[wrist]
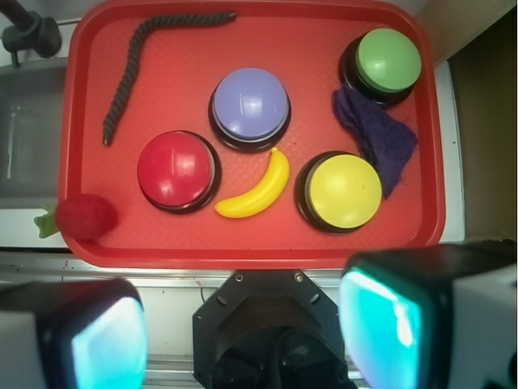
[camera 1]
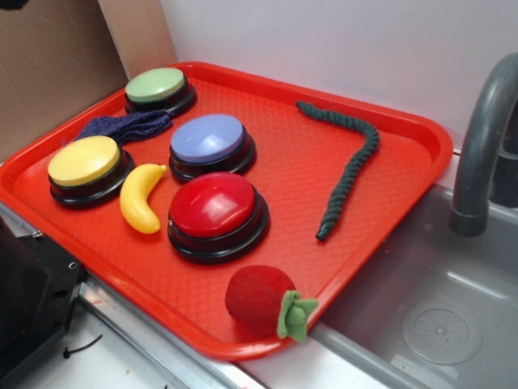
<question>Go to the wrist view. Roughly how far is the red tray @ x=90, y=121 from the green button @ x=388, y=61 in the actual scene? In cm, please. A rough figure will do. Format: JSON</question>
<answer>{"answer_cm": 32}</answer>
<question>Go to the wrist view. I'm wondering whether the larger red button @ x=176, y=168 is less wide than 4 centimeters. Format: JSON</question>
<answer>{"answer": false}</answer>
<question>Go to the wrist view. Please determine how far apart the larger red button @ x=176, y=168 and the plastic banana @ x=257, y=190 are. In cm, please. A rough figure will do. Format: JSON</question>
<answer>{"answer_cm": 8}</answer>
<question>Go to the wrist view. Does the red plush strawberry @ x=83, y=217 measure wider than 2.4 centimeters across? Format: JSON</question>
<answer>{"answer": true}</answer>
